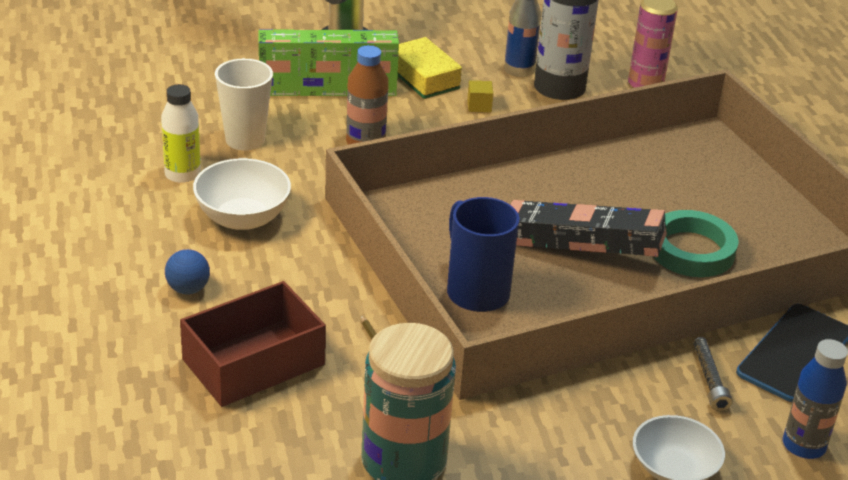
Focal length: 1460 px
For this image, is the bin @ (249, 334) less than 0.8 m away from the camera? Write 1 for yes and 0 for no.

0

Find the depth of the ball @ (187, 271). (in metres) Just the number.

1.67

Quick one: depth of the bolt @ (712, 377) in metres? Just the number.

1.61

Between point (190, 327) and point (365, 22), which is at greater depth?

point (365, 22)

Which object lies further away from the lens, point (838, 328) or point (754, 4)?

point (754, 4)

